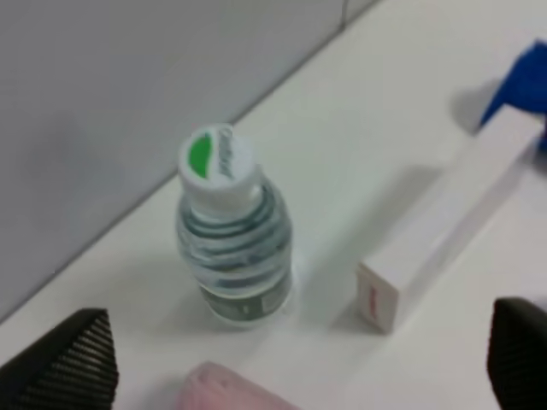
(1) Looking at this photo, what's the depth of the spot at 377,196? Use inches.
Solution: Approx. 17.7 inches.
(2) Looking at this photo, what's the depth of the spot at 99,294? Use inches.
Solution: Approx. 16.1 inches.
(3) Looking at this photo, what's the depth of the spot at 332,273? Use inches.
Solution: Approx. 16.2 inches.
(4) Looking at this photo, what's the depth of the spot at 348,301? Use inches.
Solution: Approx. 15.7 inches.
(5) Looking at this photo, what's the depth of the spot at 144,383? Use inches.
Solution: Approx. 14.8 inches.
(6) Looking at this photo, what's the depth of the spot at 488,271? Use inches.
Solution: Approx. 16.1 inches.
